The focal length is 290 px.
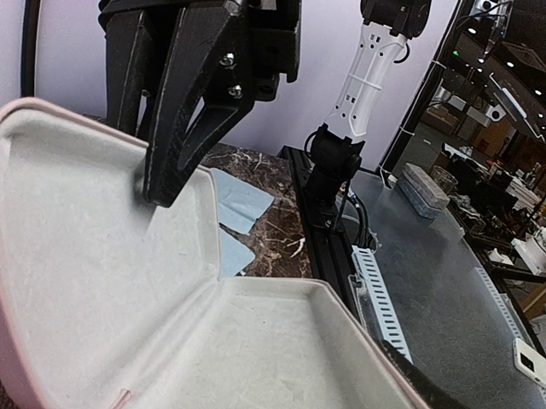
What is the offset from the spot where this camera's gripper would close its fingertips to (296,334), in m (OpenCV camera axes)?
(0.012, 0.009, 0.040)

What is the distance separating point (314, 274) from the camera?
0.406 metres

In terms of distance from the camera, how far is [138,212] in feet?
0.353

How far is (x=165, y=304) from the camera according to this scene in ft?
0.405

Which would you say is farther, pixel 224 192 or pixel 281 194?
pixel 281 194

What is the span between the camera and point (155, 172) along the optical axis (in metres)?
0.098

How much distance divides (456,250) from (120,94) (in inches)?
28.90

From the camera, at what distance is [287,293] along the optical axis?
0.585 feet

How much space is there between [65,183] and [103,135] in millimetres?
17

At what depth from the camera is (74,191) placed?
70mm

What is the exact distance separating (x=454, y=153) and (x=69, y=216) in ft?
13.131

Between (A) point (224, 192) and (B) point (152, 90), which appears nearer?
(B) point (152, 90)

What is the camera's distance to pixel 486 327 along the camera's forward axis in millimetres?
408

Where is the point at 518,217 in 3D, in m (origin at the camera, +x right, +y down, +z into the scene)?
(3.331, 0.160, 2.861)

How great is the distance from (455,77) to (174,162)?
0.800 meters

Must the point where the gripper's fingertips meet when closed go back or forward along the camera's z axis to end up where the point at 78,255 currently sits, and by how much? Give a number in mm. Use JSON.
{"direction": "back", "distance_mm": 21}

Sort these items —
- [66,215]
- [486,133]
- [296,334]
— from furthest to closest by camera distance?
[486,133] > [296,334] > [66,215]

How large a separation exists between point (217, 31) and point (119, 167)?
0.193 ft

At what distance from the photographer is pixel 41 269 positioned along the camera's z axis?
0.056 meters

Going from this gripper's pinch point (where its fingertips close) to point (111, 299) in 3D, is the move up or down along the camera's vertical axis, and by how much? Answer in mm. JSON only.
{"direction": "up", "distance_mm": 22}

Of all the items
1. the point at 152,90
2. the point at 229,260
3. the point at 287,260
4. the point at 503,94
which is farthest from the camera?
the point at 503,94

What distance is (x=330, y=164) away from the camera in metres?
0.480

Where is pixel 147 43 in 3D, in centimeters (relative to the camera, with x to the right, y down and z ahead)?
(-4.7, -6.4, 9.8)

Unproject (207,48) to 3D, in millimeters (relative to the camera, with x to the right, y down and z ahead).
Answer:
(-20, -55, 91)

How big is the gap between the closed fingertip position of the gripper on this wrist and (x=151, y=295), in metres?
0.059

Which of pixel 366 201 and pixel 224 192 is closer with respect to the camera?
pixel 224 192

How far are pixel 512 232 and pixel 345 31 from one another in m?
3.669
